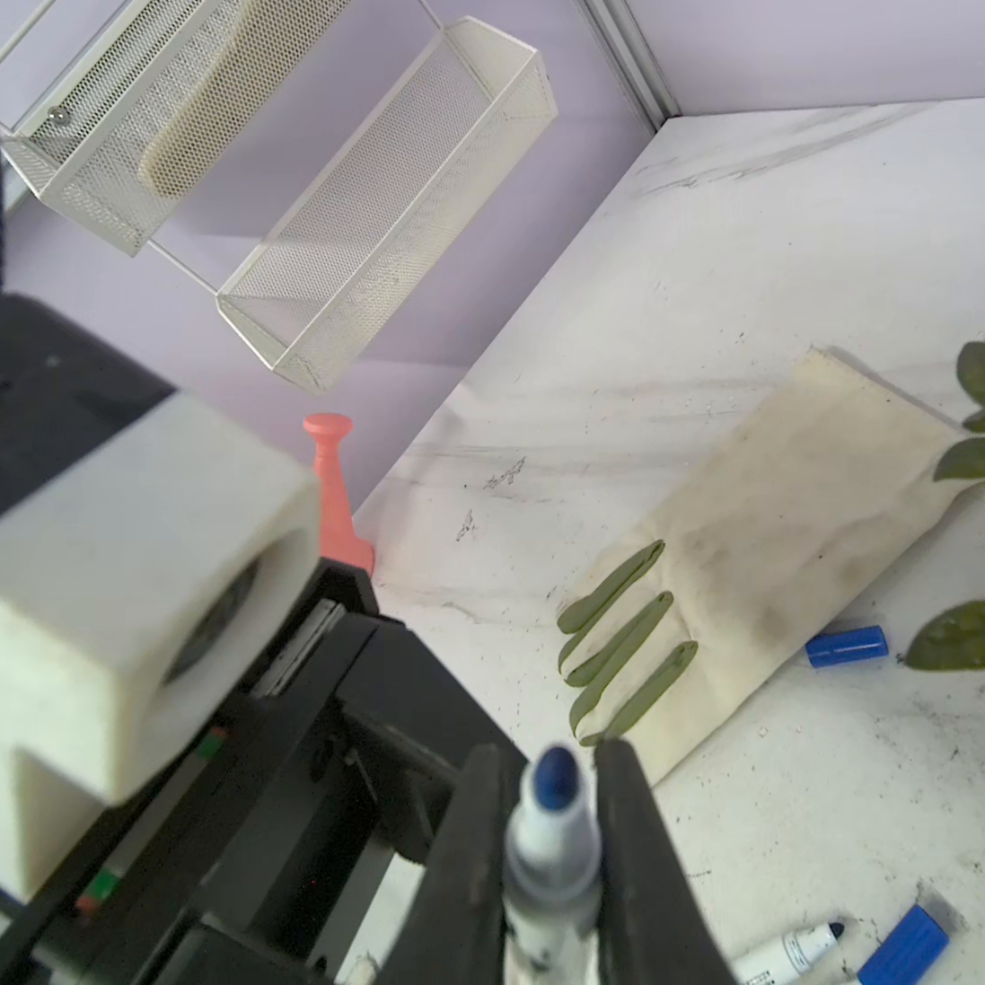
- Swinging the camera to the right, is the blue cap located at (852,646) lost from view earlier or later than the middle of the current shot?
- later
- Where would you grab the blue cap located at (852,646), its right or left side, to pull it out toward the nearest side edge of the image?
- right
